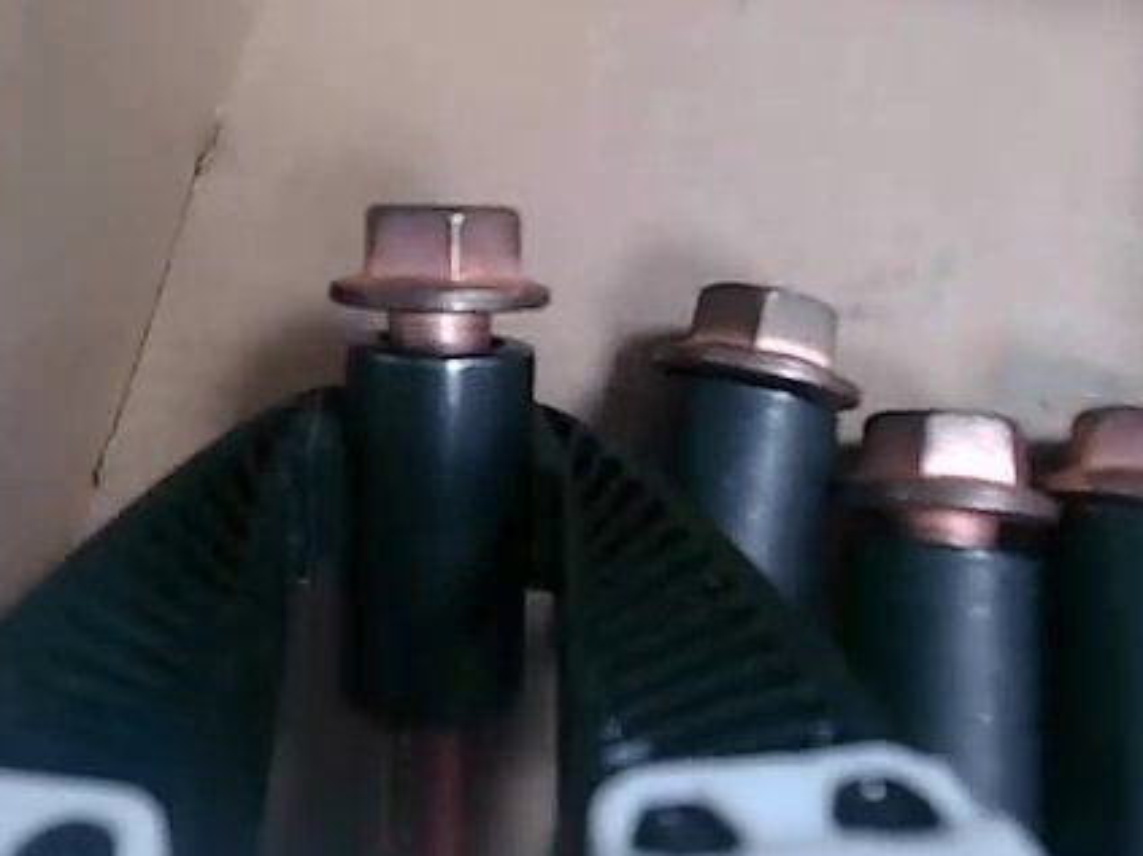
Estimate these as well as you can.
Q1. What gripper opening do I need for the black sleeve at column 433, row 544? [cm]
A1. 1.9 cm

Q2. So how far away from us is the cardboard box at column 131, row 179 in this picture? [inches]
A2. 5.8 in

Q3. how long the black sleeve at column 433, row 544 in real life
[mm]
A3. 36 mm

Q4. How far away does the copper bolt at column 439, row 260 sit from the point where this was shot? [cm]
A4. 12.4 cm

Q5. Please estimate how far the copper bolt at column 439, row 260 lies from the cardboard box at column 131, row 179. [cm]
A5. 4.6 cm

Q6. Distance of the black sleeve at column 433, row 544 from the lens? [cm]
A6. 12.1 cm

